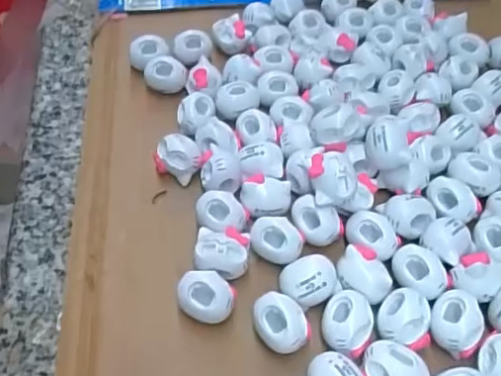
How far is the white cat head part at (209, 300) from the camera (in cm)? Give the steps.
Opposite edges: (177, 297), (234, 297)
True size ≈ 2.6 cm
Apparent size = 234 − 177 = 57 px
Focal length ≈ 570 px
Distance = focal length × true size / apparent size = 570 × 2.6 / 57 = 26.0 cm
